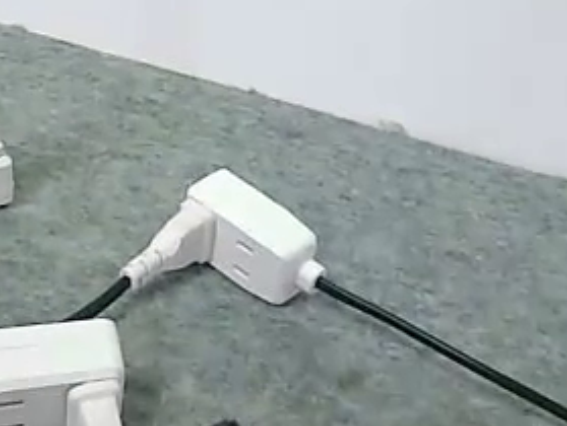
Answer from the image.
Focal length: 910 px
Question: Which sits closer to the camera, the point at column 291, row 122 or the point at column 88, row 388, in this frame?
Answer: Out of the point at column 291, row 122 and the point at column 88, row 388, closest to the camera is the point at column 88, row 388.

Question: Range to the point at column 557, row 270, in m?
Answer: Looking through the camera, the point at column 557, row 270 is about 0.373 m away.

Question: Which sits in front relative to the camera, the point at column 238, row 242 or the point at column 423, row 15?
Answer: Of the point at column 238, row 242 and the point at column 423, row 15, the one in front from the camera's view is the point at column 238, row 242.

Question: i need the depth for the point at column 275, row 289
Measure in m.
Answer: From the viewpoint of this photo, the point at column 275, row 289 is 0.319 m away.

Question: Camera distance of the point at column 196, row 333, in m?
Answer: Looking through the camera, the point at column 196, row 333 is about 0.308 m away.

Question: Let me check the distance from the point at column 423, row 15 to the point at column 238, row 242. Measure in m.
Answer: A string stretched from the point at column 423, row 15 to the point at column 238, row 242 would measure 0.166 m.

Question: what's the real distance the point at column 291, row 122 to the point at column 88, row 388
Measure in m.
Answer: The segment joining the point at column 291, row 122 and the point at column 88, row 388 has a length of 0.216 m.

